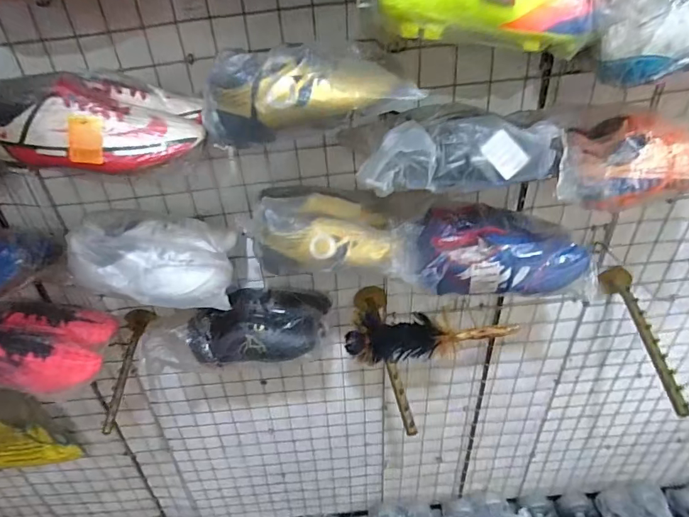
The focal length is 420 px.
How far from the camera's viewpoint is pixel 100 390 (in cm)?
98.0

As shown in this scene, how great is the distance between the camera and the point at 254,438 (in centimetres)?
116.0

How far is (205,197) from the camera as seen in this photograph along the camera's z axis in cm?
73.2

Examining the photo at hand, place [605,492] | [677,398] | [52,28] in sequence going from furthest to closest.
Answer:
[605,492], [677,398], [52,28]

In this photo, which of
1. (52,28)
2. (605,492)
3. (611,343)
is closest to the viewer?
(52,28)

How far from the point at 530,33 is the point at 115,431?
1.243 metres

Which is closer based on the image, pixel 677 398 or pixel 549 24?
pixel 549 24

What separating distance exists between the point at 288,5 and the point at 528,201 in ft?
1.766

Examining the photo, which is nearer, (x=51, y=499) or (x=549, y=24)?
(x=549, y=24)

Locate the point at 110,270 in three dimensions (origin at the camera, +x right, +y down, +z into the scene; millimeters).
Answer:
(-350, 18, 597)

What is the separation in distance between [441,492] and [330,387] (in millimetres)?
632

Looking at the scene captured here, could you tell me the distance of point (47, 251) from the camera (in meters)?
0.655

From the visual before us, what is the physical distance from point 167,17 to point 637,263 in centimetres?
99.9

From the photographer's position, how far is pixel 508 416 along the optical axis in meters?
1.189

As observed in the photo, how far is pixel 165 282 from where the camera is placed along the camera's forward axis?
0.620 m

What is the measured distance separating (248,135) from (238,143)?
0.020m

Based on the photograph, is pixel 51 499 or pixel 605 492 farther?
pixel 605 492

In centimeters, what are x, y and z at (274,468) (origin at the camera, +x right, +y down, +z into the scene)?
(-21.5, 63.1, 124.7)

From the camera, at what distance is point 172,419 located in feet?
3.526

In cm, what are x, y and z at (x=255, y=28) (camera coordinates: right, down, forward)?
(-13.2, -33.5, 60.1)

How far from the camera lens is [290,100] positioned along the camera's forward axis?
491mm

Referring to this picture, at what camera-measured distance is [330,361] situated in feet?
3.316

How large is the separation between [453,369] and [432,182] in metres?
0.632
